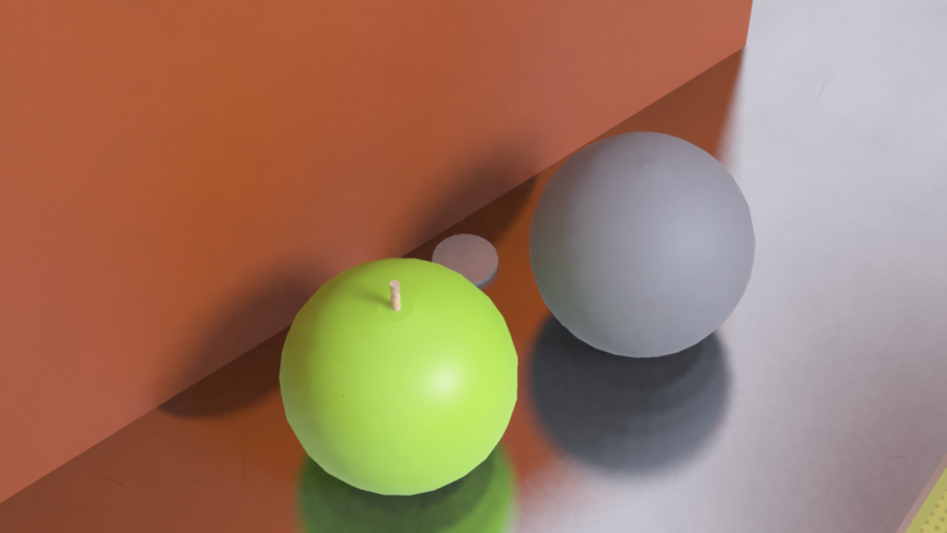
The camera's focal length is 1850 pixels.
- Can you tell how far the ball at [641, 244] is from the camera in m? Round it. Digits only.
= 0.52
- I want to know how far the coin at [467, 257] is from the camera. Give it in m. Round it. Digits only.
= 0.59
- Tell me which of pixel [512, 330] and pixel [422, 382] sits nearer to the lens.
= pixel [422, 382]
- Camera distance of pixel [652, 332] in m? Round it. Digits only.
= 0.53
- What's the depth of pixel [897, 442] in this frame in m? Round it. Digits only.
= 0.54
